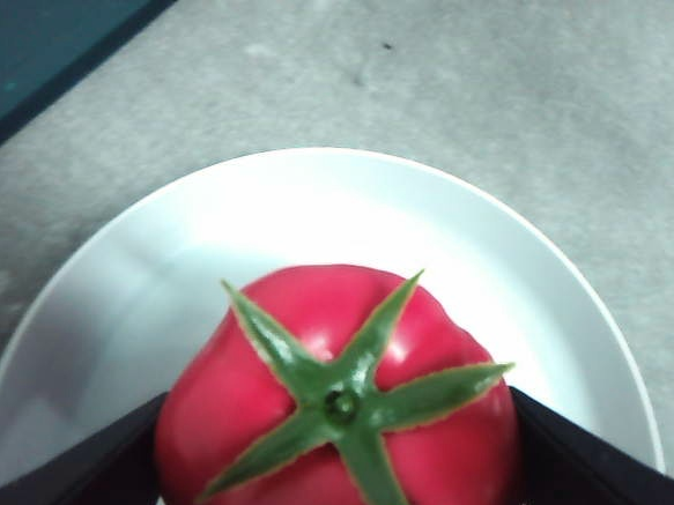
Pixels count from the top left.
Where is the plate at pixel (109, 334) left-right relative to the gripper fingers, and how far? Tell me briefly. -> Just about 69 mm to the left.
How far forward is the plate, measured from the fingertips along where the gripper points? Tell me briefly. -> Something like 35 mm.
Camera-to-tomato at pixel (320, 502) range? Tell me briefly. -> Estimated at 91 mm.
